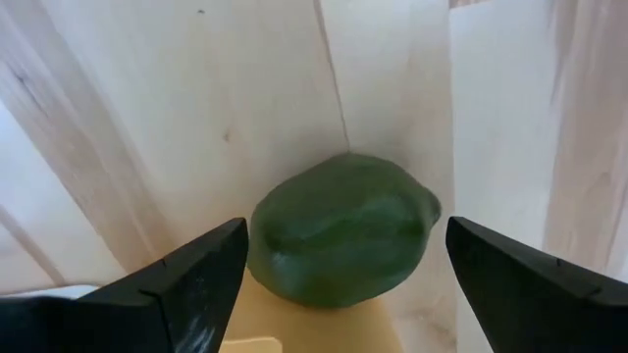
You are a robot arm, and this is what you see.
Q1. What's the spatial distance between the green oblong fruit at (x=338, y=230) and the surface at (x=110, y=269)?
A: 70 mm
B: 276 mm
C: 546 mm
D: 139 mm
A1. D

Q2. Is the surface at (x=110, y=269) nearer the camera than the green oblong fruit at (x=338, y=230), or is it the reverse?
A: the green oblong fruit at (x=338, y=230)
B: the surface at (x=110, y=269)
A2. A

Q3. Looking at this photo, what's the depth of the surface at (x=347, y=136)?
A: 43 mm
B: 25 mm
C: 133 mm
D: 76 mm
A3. C

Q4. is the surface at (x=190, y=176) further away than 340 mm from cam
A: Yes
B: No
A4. B

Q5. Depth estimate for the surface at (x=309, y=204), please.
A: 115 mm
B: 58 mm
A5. A

